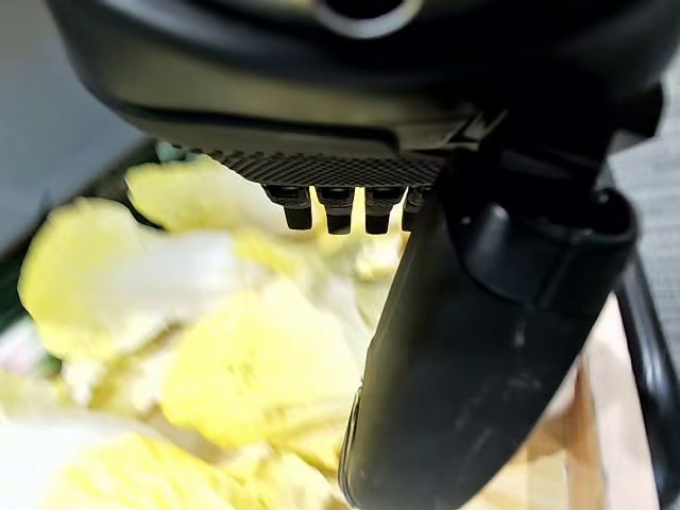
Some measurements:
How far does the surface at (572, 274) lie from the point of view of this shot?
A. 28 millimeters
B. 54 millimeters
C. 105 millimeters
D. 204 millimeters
B

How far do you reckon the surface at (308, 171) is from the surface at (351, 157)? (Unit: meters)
0.016 meters

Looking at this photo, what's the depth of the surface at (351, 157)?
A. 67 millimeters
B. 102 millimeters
A

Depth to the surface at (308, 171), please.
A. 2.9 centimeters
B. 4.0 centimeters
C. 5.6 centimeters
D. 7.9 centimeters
D

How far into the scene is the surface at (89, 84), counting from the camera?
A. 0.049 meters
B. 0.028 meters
A

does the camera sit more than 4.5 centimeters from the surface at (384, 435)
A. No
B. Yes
B

